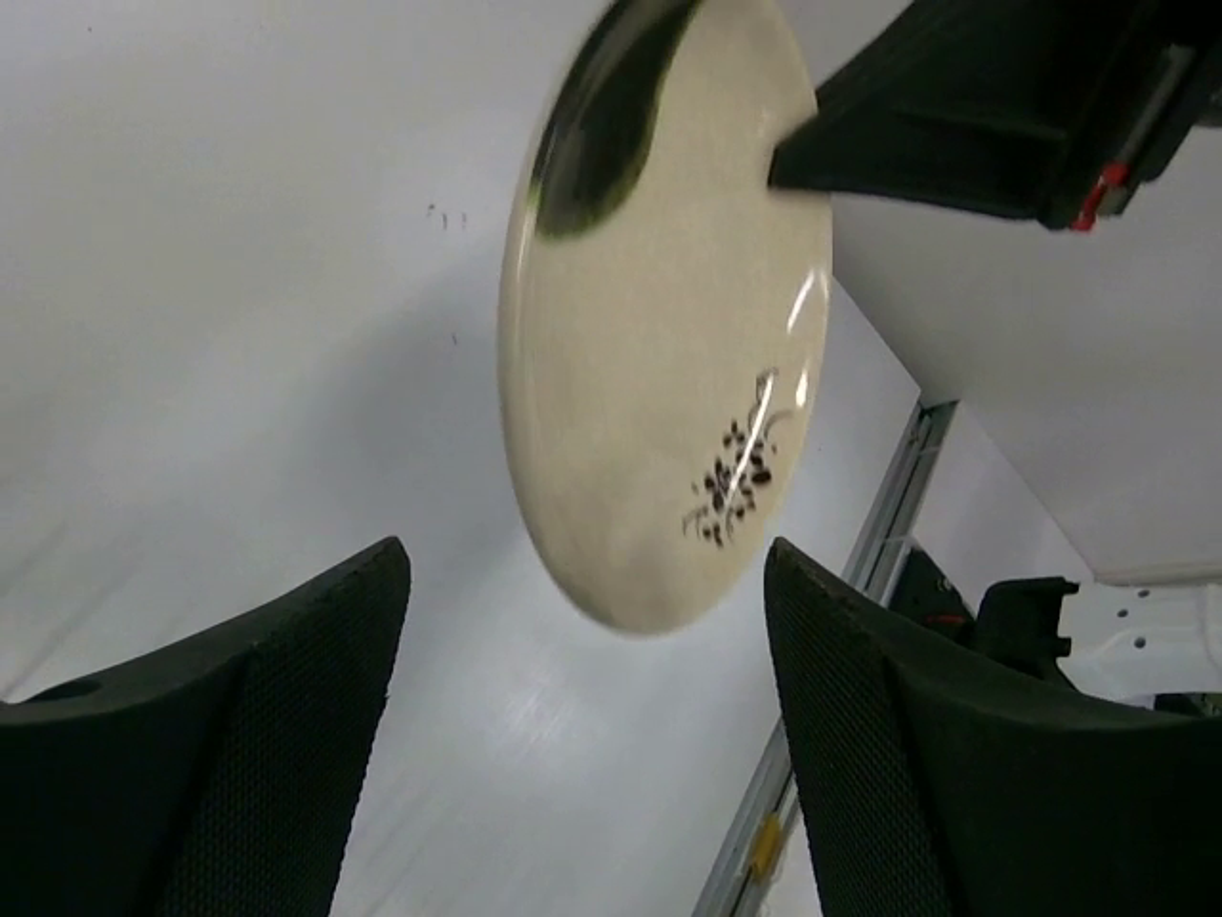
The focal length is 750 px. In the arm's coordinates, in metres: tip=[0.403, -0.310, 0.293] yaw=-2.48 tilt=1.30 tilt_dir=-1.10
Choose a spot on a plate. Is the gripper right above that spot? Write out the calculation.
Plate: pixel (659, 325)
Where the gripper would land: (576, 550)
Offset right in the image ≈ 0.019 m
Offset up in the image ≈ 0.056 m
Image right, in the arm's axes = (cos(yaw), sin(yaw)) = (cos(-2.48), sin(-2.48)) = (-0.789, -0.614)
Image up, in the arm's axes = (-sin(yaw), cos(yaw)) = (0.614, -0.789)
Move = offset right × image right + offset up × image up = 0.019 × (-0.789, -0.614) + 0.056 × (0.614, -0.789) = (0.019, -0.056) m
New position = tip + move = (0.403, -0.310) + (0.019, -0.056) = (0.422, -0.366) m
Length of the move = √(0.019² + (-0.056)²) = 0.059 m
Lined up (within 0.02 m)? 0.059 ≥ 0.02, so no
